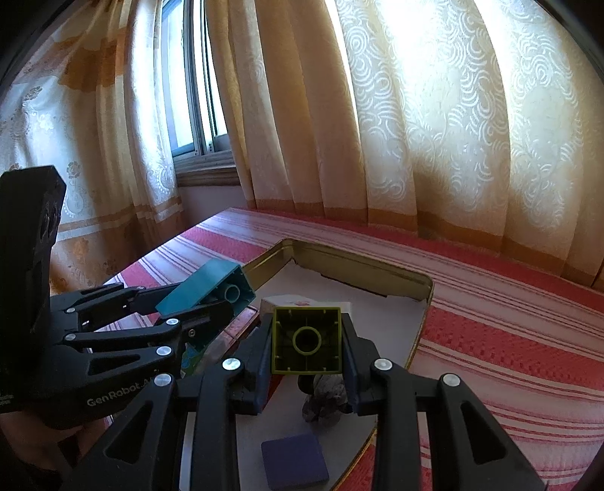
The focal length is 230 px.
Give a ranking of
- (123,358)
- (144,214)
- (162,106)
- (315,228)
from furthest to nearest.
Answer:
(144,214)
(162,106)
(315,228)
(123,358)

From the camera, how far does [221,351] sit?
0.640 feet

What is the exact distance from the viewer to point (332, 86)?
11.61 inches

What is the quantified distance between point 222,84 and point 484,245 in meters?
0.636

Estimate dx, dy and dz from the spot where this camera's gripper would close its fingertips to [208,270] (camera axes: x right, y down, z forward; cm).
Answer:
(-7.1, -2.9, 2.8)

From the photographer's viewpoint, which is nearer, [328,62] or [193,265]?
[328,62]

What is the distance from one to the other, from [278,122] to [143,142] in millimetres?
599

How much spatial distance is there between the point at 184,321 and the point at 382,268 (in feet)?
0.663

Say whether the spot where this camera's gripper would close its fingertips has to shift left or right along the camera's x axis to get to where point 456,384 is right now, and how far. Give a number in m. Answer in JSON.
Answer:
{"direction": "right", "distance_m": 0.052}

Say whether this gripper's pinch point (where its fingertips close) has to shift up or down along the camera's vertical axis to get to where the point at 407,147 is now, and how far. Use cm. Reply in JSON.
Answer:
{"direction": "up", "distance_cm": 21.0}

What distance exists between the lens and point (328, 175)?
406mm

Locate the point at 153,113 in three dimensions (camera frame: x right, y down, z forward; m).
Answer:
(-0.564, -0.547, 0.594)

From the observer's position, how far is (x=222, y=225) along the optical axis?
51.1 centimetres

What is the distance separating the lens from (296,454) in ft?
0.363

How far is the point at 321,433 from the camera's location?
0.459 feet

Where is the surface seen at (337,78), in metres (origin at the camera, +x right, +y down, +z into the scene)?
(0.052, -0.289, 0.283)

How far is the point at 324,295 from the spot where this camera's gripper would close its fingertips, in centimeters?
14.5

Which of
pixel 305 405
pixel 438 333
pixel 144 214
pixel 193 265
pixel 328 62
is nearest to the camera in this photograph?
pixel 305 405

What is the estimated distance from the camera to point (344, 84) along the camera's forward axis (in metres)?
0.286

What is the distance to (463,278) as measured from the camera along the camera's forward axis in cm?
27.2

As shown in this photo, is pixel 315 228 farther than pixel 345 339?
Yes

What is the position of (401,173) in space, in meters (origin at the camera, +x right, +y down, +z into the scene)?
(0.151, -0.138, 0.326)

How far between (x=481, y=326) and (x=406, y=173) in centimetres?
25.0

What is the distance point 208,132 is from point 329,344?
0.896 metres

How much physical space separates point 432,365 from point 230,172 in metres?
0.674

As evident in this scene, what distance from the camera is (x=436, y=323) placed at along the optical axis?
0.220 m

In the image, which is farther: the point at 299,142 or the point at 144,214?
the point at 144,214
